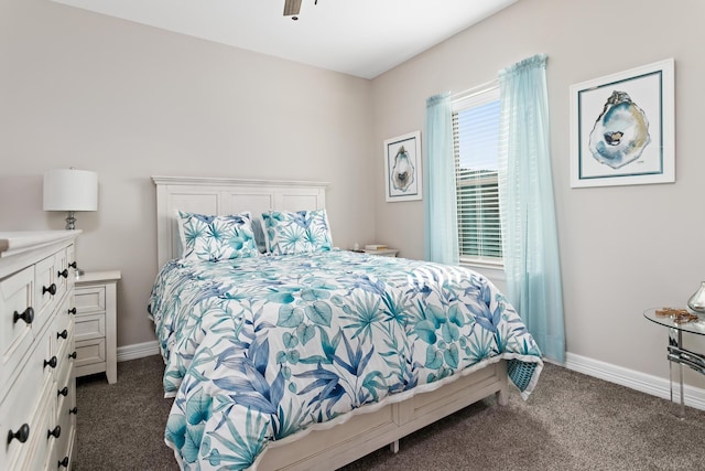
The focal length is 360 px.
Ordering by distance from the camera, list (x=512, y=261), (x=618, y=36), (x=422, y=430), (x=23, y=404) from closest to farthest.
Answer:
(x=23, y=404) → (x=422, y=430) → (x=618, y=36) → (x=512, y=261)

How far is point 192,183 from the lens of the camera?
3.23 meters

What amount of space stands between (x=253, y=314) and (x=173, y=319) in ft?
2.26

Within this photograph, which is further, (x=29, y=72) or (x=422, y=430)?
(x=29, y=72)

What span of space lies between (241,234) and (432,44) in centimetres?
261

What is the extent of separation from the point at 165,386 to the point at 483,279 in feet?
5.44

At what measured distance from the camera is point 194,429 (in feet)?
3.84

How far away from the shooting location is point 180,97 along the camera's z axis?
3221 millimetres

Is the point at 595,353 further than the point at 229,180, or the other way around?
the point at 229,180

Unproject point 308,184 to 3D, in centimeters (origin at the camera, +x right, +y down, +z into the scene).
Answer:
(-47, -55, 390)

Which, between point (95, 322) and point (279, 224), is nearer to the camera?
point (95, 322)

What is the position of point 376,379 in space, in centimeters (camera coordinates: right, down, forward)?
(10, 60, 151)

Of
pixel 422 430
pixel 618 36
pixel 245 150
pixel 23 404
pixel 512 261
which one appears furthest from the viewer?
pixel 245 150

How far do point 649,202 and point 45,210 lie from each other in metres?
3.98

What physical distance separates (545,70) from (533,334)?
6.54 feet

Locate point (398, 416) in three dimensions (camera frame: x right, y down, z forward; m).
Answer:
(0.21, 0.83, 1.66)

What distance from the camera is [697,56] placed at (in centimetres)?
202

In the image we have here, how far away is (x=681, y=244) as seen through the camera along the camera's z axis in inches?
82.6

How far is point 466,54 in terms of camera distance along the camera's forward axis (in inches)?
130

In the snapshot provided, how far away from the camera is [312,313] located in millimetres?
1455

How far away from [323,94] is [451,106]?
1.48 m

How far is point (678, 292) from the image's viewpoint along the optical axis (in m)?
2.12

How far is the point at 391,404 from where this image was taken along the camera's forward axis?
1.62 meters
